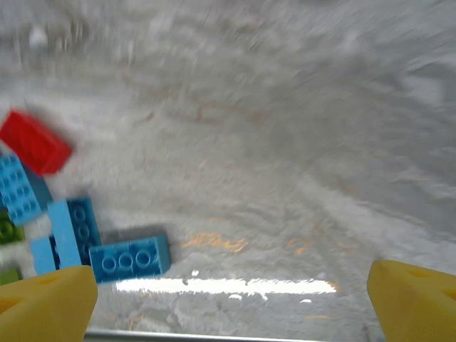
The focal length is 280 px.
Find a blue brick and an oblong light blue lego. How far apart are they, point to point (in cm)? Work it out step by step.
Blue brick: pixel (138, 258), depth ≈ 23.3 cm
Oblong light blue lego: pixel (24, 192), depth ≈ 25.2 cm
Gap in the image plane ≈ 12.4 cm
Depth gap = 25.2 − 23.3 = 1.9 cm
Distance = √(gap in the image plane² + depth gap²) = √(12.4² + 1.9²) = 12.5 cm
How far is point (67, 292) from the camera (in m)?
0.079
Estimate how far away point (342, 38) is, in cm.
23.1
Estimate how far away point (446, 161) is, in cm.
21.5
